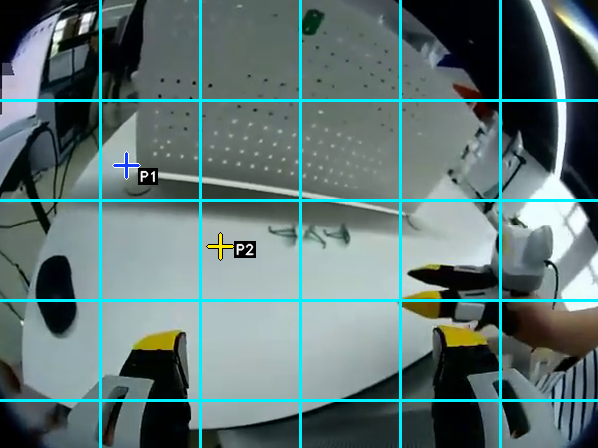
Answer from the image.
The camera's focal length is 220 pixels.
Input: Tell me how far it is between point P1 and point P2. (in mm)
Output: 274 millimetres
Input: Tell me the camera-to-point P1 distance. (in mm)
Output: 323 millimetres
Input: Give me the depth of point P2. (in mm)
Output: 299 millimetres
